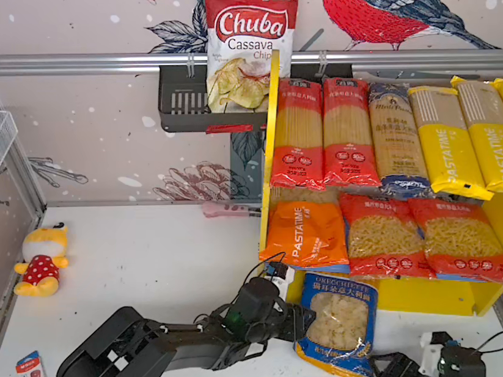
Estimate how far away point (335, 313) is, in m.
0.951
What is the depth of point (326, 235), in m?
0.924
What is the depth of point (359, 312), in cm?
96.2
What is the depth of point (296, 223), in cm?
94.0
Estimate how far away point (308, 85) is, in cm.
82.9
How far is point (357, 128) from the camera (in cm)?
74.5
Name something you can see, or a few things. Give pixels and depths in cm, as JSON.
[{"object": "dark blue spaghetti bag", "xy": [401, 161], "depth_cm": 69.0}, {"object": "red Chuba cassava chips bag", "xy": [236, 79], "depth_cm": 88.7}, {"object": "yellow plush toy red dress", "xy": [44, 248], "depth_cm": 106.2}]
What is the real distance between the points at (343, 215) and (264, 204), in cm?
24.5
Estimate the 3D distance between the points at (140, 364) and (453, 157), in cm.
56.1
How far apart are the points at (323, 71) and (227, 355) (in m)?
0.620
